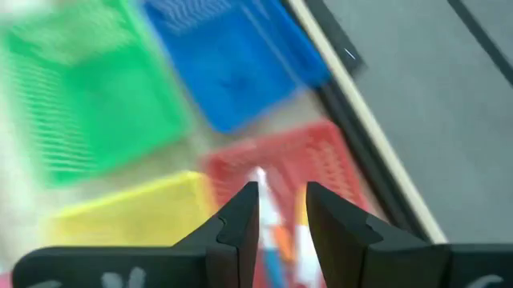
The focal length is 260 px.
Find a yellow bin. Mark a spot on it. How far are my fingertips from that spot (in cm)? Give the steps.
Where the fingertips would meet: pixel (282, 190), depth ≈ 10.9 cm
Yellow bin: pixel (148, 216), depth ≈ 23.7 cm
Ahead = object depth − fingertip depth = 23.7 − 10.9 = 12.8 cm
Right of the fingertips ≈ -11.0 cm
Down from the fingertips ≈ 4.6 cm
Distance = √(ahead² + right² + down²) = √(12.8² + (-11.0)² + 4.6²) = 17.5 cm
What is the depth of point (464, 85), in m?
1.233
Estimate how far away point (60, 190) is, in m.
0.239
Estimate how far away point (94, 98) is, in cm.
26.0
